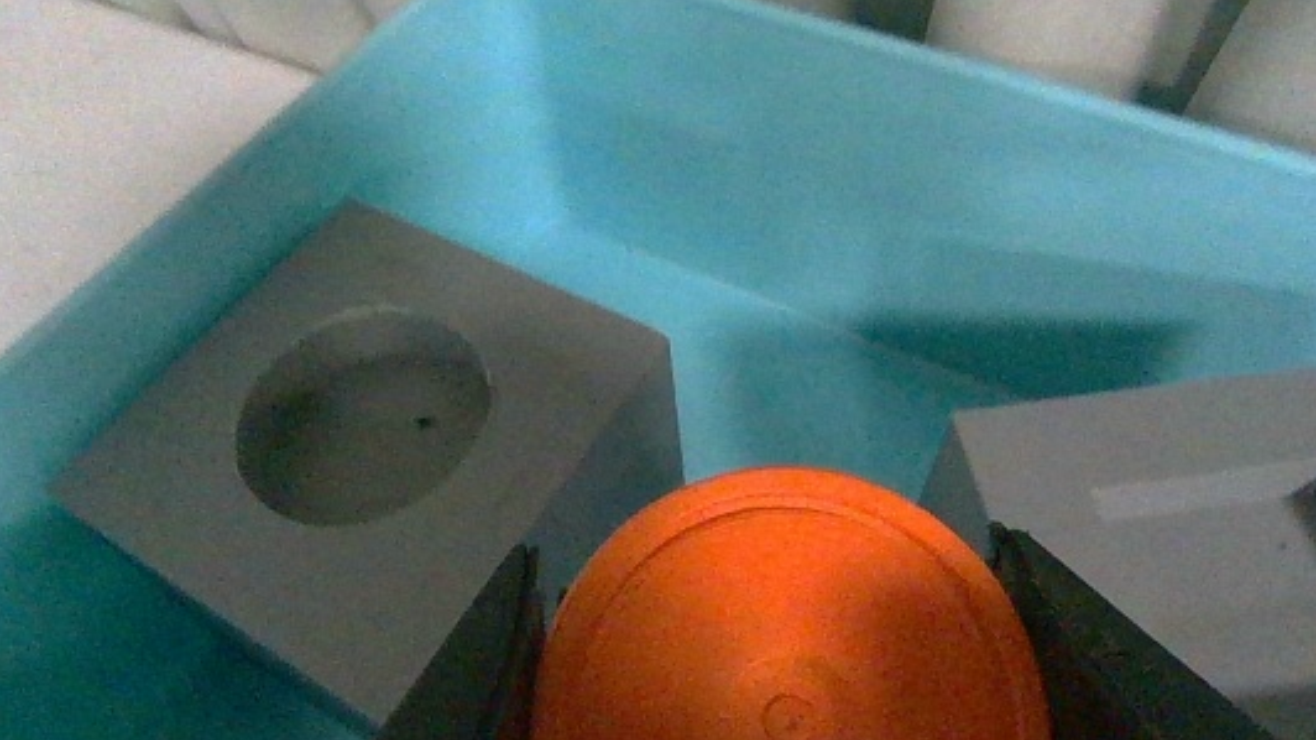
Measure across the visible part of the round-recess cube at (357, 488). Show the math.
True size ≈ 8.7 cm
Edges: (222, 620), (560, 290)
Apparent size = sqrt((560 - 222)^2 + (620 - 290)^2) = 472 px
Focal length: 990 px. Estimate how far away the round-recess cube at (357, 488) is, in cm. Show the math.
Distance from the camera = focal length * true size / apparent size = 990 * 8.7 / 472 = 18.2 cm
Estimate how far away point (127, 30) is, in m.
0.416
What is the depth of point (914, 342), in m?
0.279
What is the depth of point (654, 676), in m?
0.084
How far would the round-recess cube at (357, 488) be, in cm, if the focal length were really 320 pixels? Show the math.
Distance from the camera = focal length * true size / apparent size = 320 * 8.7 / 472 = 5.9 cm
